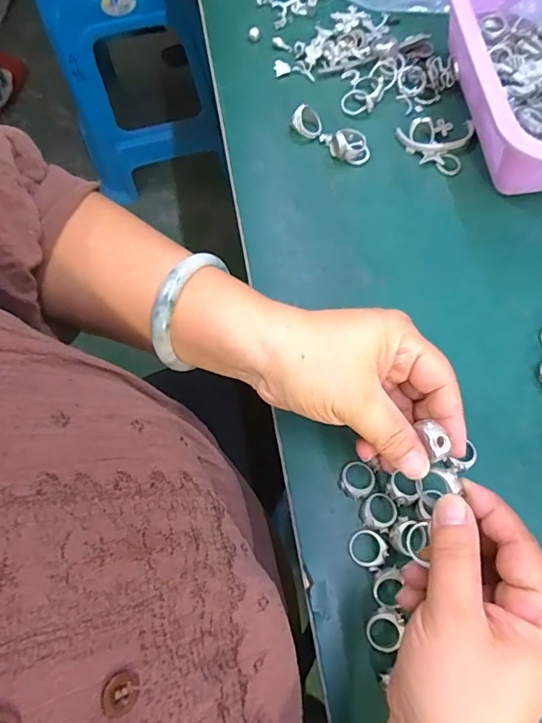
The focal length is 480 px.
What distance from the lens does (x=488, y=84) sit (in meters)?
0.305

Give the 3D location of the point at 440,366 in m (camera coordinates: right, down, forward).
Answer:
(0.085, 0.003, 0.236)

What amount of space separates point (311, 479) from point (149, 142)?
100.2cm

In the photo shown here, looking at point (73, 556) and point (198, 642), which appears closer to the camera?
point (73, 556)

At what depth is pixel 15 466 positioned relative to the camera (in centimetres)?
16.3

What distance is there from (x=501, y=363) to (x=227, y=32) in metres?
0.371

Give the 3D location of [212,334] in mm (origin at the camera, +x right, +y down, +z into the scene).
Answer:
(-30, -14, 246)

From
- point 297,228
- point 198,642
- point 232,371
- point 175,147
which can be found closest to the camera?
point 198,642

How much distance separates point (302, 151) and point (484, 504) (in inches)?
11.87

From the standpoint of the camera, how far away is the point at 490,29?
39.8 centimetres

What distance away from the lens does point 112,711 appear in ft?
0.521

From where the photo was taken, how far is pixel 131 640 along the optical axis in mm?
169

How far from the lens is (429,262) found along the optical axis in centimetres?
35.8

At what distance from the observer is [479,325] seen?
34.1 centimetres

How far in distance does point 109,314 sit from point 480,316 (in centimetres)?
25.4

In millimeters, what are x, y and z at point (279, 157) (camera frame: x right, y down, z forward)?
(8, -167, 387)

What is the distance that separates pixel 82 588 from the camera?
6.48 inches

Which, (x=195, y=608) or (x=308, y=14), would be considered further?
(x=308, y=14)

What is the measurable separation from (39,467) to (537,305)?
1.096 feet

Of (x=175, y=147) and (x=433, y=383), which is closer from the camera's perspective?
(x=433, y=383)

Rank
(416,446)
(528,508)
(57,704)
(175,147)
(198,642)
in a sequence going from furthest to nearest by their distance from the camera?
(175,147) → (528,508) → (416,446) → (198,642) → (57,704)

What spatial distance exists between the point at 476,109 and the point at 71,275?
0.332 metres

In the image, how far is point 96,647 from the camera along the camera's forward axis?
0.530 ft
